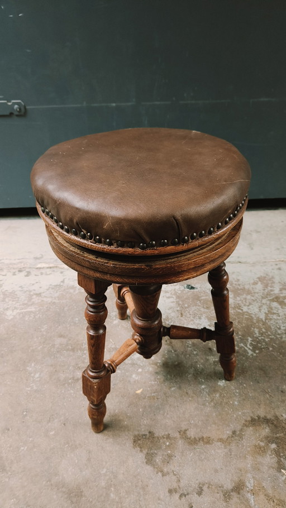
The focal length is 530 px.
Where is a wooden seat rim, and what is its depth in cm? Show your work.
Location: (146, 265)
Edge pixels: (62, 262), (233, 250)
Apparent span = sqrt((233 - 62)**2 + (262 - 250)**2) = 171 px
Actual span ~ 28.7 cm
Distance = focal length * actual span / apparent span = 530 * 28.7 / 171 = 89.0 cm
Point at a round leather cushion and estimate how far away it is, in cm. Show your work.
Location: (142, 185)
Edge pixels: (33, 188), (249, 182)
Apparent span = sqrt((249 - 33)**2 + (188 - 182)**2) = 216 px
Actual span ~ 35.9 cm
Distance = focal length * actual span / apparent span = 530 * 35.9 / 216 = 88.1 cm
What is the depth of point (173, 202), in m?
0.814
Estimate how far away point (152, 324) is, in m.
1.111
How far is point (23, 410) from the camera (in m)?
1.178
